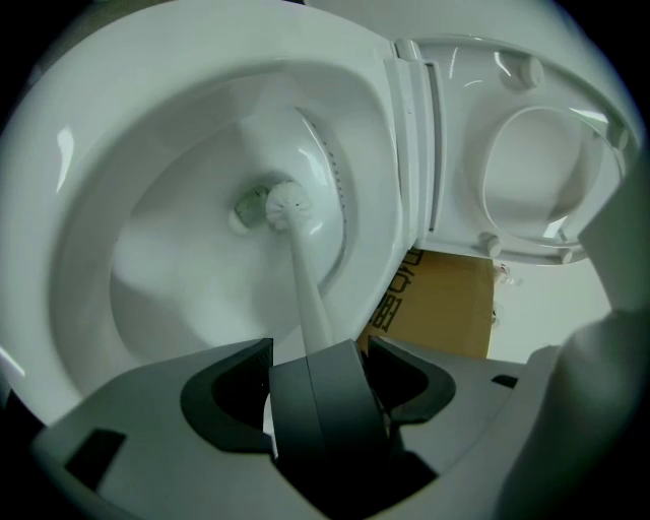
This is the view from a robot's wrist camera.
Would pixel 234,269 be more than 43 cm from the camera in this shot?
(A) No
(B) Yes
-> A
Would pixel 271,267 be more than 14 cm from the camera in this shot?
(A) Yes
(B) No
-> A
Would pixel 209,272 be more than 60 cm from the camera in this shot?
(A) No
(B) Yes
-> A
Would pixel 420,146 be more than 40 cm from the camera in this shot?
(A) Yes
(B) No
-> B
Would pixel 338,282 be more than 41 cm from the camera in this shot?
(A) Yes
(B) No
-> B
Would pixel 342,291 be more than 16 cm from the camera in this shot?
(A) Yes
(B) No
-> A
